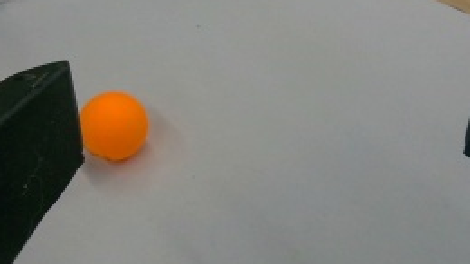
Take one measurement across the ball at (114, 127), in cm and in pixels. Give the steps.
True size ≈ 4.1 cm
Edges: (114, 91), (114, 161)
Size in pixels = 161 - 91 = 70 px
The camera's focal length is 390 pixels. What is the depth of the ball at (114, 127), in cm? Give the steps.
Depth = focal length · true size / size in pixels = 390 · 4.1 / 70 = 22.8 cm
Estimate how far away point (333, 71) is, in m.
0.306
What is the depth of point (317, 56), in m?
0.318
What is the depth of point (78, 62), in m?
0.300
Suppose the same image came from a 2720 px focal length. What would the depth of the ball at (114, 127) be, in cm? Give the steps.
Depth = focal length · true size / size in pixels = 2720 · 4.1 / 70 = 159.3 cm
